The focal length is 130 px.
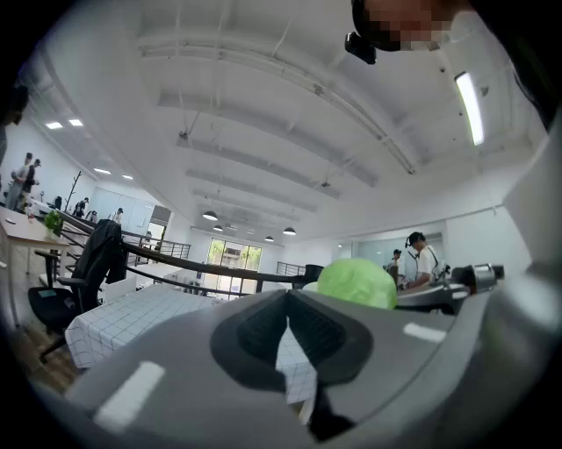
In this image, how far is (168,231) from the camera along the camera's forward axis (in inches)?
155.94

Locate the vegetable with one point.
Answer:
(356,281)

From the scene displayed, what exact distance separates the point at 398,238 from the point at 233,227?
6.891 metres

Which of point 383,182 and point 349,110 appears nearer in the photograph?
point 349,110

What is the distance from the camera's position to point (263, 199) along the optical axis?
5.108 m

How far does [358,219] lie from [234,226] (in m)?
5.272

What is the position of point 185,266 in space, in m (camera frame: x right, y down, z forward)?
(-0.860, 0.374, 0.990)

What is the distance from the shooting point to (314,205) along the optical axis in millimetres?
5416

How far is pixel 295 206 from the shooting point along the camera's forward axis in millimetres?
5206

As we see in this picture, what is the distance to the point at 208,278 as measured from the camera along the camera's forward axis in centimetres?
518.2

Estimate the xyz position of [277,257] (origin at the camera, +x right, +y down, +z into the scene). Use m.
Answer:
(-0.242, 1.640, 6.366)

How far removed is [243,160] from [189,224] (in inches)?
166.99

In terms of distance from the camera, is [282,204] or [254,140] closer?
[254,140]

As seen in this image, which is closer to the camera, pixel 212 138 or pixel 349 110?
pixel 349 110

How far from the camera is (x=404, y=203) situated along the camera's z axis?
2.498m

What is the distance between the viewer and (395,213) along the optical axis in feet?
8.751

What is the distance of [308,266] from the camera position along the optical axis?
1342 mm

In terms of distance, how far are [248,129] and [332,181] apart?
2736 mm
